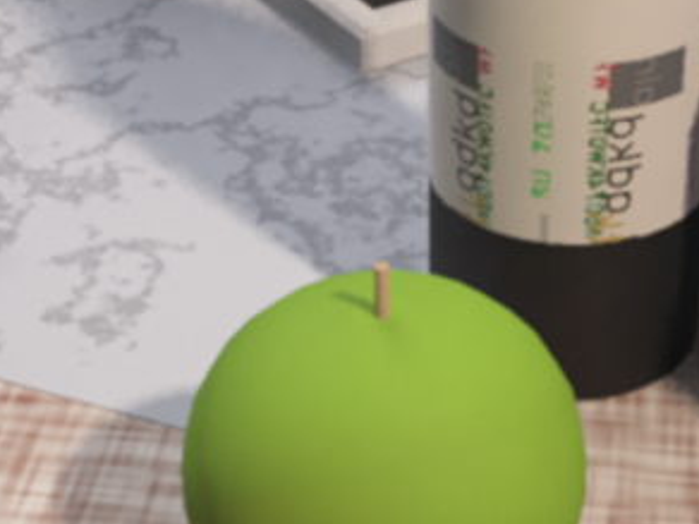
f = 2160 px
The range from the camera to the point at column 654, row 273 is 447 mm.
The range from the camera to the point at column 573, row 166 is 427 mm.
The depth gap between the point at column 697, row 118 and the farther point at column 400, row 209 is 89 mm.
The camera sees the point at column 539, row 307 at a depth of 447 mm.
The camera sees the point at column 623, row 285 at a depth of 444 mm.
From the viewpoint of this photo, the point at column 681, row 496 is 434 mm away.
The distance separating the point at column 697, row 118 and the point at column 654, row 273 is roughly 35 mm.
